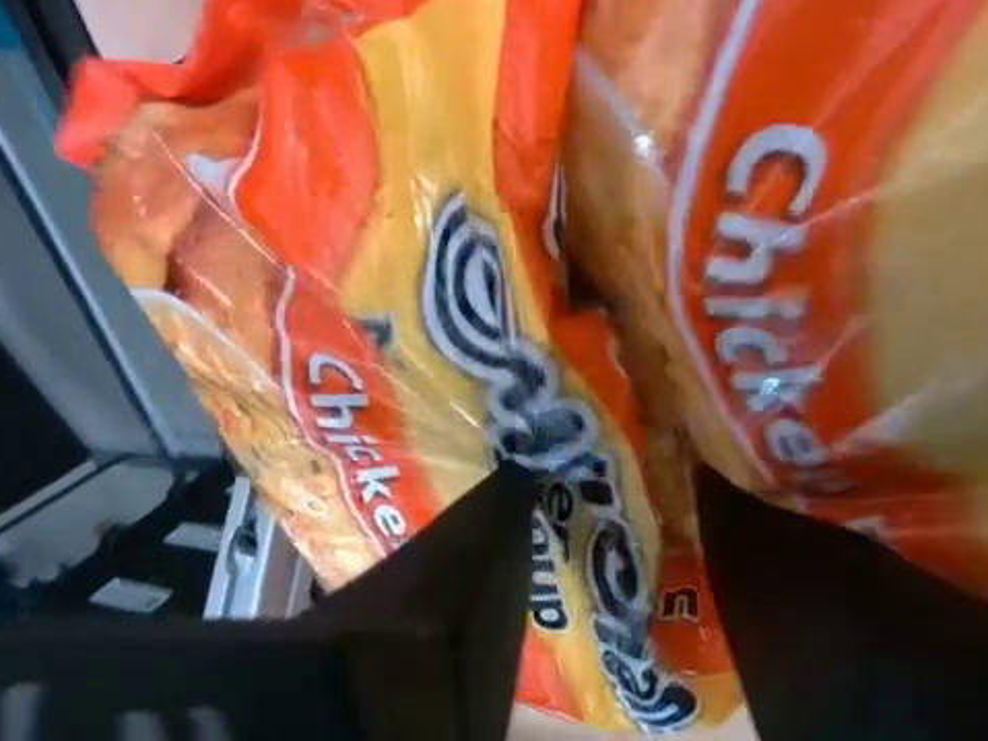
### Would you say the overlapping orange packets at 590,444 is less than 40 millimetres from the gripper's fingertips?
Yes

